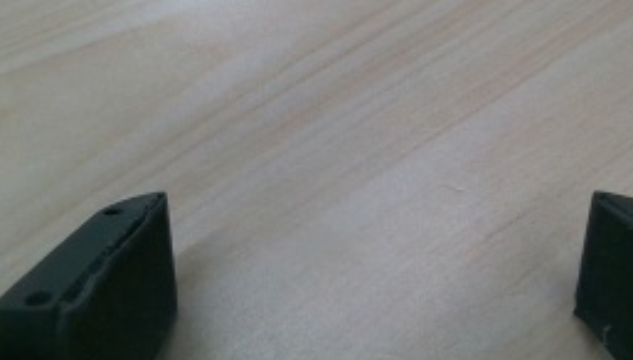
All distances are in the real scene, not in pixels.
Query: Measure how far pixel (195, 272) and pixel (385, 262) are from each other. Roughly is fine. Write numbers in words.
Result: four centimetres
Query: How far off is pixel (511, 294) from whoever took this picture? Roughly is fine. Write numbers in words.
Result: ten centimetres
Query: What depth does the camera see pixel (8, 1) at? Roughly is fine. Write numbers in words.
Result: fifteen centimetres
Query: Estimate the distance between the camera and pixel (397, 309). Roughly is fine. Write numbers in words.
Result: ten centimetres
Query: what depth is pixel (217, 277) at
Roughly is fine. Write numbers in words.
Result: eleven centimetres
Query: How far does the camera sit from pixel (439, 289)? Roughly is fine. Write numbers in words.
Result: ten centimetres
